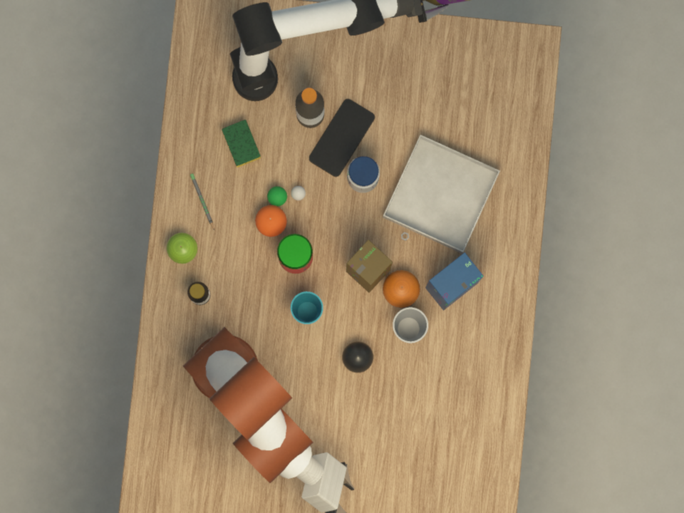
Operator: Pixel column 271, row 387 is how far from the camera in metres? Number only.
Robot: 3.86
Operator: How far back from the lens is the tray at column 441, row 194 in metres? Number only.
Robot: 4.38
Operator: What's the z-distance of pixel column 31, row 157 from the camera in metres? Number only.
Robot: 5.12
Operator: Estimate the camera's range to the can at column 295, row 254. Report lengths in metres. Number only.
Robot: 4.26
